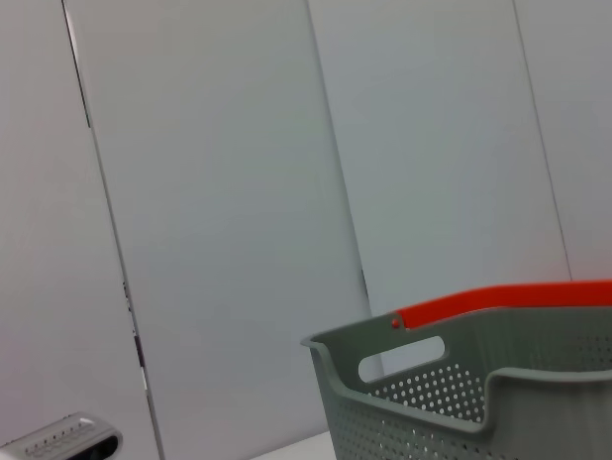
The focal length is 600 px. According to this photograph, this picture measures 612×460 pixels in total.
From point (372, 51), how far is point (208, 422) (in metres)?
0.58

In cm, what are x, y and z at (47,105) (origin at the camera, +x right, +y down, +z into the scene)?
(-35.0, -16.8, 82.3)

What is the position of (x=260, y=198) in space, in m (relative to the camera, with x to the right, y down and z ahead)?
(-0.069, -0.048, 0.923)

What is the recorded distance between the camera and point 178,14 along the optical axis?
90.2 cm

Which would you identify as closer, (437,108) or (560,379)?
(560,379)

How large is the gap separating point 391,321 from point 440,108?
28.7 centimetres

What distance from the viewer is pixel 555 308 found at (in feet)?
2.01

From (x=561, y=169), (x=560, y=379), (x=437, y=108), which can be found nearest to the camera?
(x=560, y=379)

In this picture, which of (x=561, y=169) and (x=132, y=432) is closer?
(x=561, y=169)

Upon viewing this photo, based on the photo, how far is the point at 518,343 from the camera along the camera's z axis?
25.88 inches

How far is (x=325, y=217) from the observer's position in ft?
3.15

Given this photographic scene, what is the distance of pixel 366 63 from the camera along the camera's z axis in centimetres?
87.2

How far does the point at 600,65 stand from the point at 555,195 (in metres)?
0.14

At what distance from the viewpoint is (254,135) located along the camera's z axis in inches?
36.50

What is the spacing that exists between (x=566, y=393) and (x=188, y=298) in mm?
645

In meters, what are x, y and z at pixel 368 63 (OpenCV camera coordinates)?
(0.091, -0.239, 0.867)

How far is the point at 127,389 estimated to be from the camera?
0.83 metres

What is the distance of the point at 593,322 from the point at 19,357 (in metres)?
0.68

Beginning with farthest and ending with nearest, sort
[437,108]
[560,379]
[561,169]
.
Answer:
1. [437,108]
2. [561,169]
3. [560,379]

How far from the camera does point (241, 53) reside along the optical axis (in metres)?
0.93

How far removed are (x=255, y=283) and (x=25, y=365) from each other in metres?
0.33

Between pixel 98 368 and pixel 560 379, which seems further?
pixel 98 368

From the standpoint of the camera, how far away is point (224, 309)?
2.915ft
